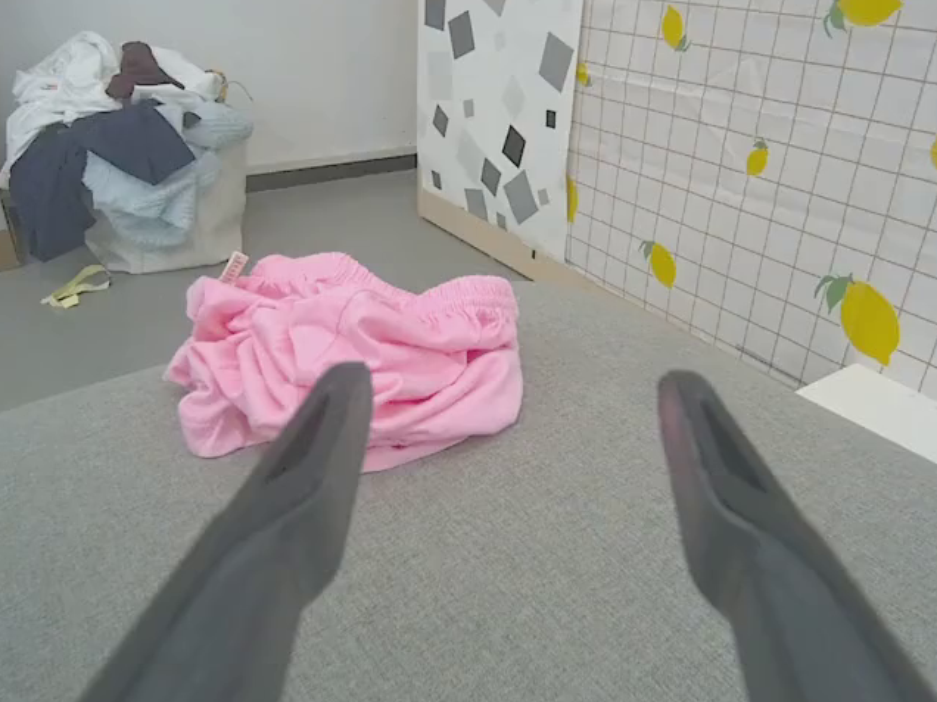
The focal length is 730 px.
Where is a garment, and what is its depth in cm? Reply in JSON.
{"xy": [307, 312], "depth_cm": 34.9}
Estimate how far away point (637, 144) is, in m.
1.13
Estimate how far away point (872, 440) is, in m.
0.40
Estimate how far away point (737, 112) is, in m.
0.97
